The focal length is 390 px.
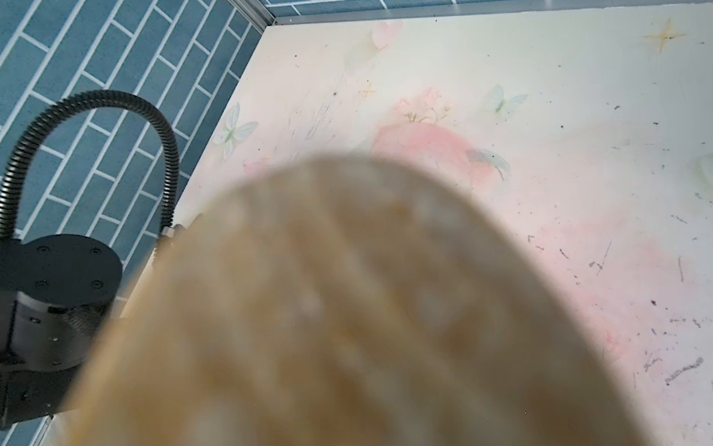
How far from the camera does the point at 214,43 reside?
0.757 meters

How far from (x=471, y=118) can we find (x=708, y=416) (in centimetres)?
30.9

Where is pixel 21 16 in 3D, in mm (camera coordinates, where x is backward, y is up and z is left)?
(-543, 280, 486)

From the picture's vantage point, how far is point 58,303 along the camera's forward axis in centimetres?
21.5

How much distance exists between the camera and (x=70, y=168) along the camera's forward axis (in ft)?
2.093

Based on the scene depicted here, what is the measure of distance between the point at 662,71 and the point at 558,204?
145 mm

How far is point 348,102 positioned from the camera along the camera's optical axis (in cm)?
56.0

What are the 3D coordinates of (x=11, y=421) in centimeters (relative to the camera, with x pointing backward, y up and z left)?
(-23.8, -11.1, 21.0)

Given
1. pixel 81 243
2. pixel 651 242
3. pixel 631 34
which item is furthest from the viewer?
pixel 631 34

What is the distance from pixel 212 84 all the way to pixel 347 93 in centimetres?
36.1

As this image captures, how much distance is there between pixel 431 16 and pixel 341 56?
0.148m

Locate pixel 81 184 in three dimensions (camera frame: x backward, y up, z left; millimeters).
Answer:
(-654, 63, 470)

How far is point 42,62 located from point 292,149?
0.399 m

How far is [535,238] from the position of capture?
363 mm

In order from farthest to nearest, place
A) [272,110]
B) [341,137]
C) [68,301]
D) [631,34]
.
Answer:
[272,110] > [341,137] > [631,34] > [68,301]

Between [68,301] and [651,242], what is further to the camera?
[651,242]

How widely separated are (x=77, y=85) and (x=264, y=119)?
30.1 centimetres

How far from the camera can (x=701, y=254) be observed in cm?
29.7

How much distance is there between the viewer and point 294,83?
0.650 m

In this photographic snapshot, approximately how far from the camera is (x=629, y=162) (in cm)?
34.1

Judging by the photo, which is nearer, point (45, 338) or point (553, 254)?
point (45, 338)

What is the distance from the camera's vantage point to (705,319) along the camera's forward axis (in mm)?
284

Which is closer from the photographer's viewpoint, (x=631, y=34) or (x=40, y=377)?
(x=40, y=377)
